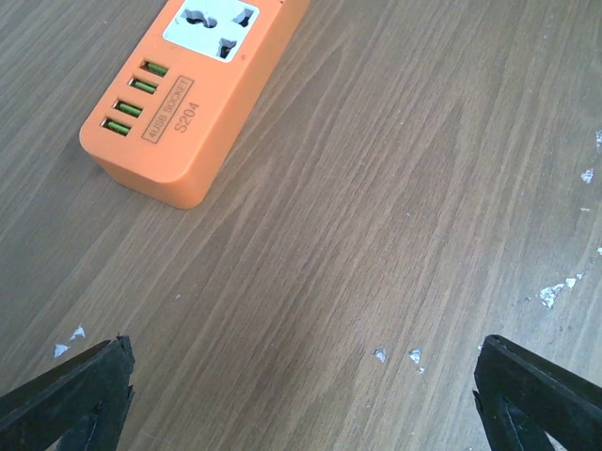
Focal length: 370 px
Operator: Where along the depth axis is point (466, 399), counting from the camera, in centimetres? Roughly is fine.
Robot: Estimated at 15 centimetres.
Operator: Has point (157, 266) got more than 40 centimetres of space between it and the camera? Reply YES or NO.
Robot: NO
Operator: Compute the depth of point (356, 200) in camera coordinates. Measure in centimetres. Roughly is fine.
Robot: 18 centimetres or so.
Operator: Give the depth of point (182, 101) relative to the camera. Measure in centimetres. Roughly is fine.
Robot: Point (182, 101) sits about 15 centimetres away.
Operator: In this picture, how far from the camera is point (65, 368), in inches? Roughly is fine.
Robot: 3 inches.
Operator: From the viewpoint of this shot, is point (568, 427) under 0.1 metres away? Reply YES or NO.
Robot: YES
